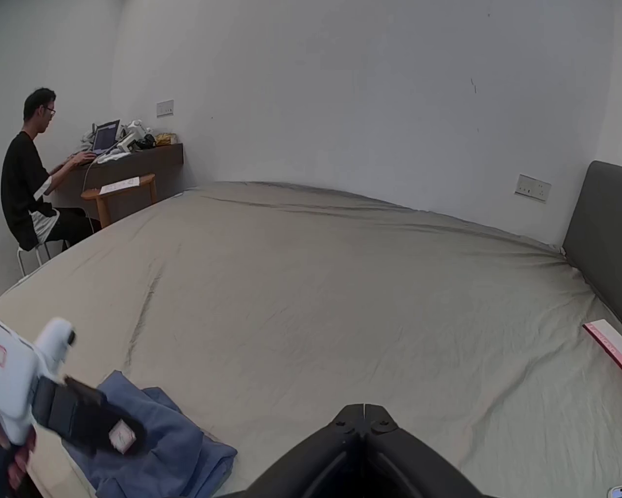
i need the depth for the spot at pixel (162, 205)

I'd say 126.1 centimeters.

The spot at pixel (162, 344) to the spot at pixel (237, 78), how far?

Around 145.2 centimeters, point to point.

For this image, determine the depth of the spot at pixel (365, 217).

I'd estimate 111.2 centimeters.

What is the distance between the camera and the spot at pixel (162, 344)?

The depth is 47.0 centimeters.

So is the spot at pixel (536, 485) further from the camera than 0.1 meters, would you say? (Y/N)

Y.

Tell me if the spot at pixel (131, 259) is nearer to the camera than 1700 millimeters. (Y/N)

Y.

